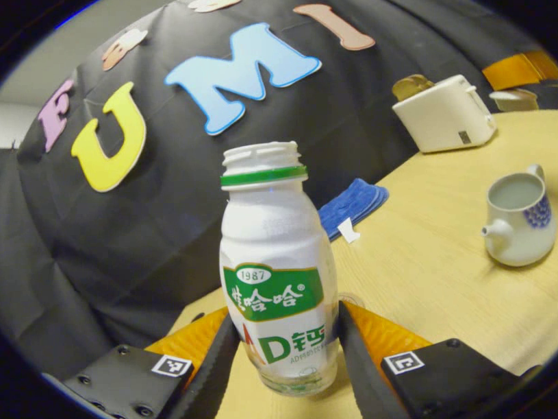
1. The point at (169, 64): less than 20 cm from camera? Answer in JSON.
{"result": false}
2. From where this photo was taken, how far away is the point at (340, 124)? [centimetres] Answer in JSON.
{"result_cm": 48.2}
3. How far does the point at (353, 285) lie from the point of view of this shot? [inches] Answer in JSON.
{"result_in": 9.7}
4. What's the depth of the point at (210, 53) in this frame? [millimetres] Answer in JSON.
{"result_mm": 436}
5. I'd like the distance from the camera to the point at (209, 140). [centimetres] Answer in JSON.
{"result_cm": 49.4}
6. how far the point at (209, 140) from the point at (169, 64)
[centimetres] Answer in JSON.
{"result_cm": 33.1}
